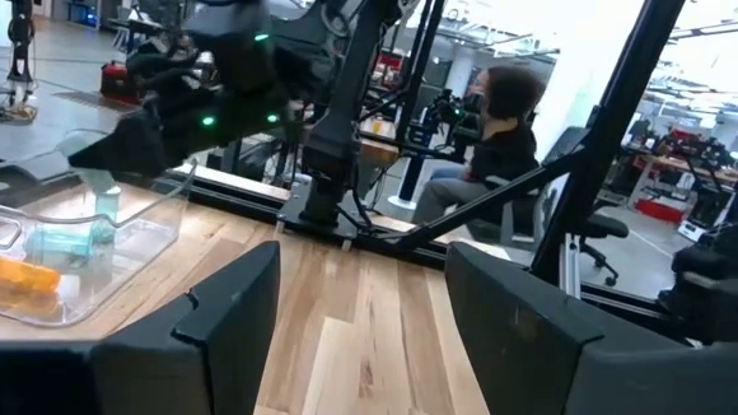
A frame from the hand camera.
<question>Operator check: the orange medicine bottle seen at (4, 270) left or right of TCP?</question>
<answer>left</answer>
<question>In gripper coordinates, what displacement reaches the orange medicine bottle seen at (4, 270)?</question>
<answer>Left 11.2 in, down 4.8 in and forward 7.8 in.</answer>
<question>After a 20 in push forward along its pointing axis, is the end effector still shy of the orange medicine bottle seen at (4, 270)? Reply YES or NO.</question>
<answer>NO.</answer>
